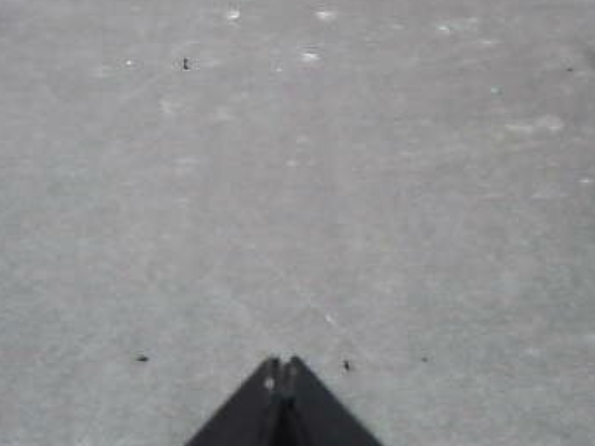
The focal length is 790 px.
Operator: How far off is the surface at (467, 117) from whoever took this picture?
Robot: about 44.0 cm
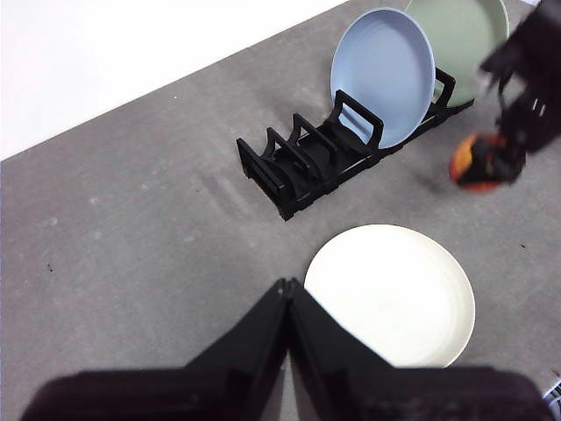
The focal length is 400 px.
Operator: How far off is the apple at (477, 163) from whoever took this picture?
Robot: about 47.5 cm
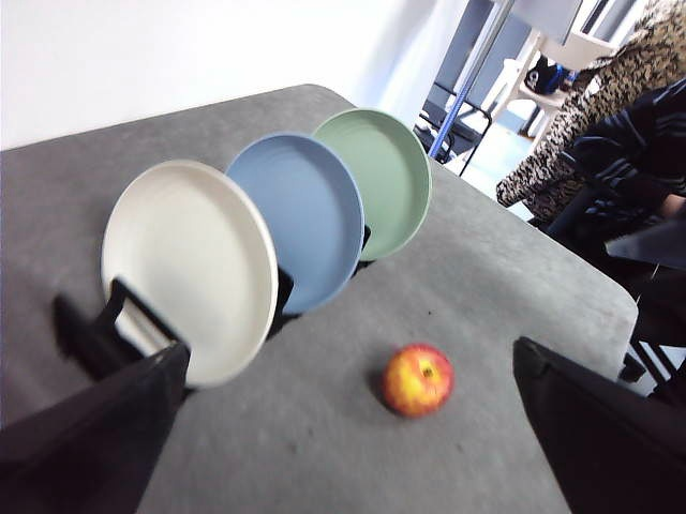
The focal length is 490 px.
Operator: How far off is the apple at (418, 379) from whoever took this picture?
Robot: about 50.2 cm
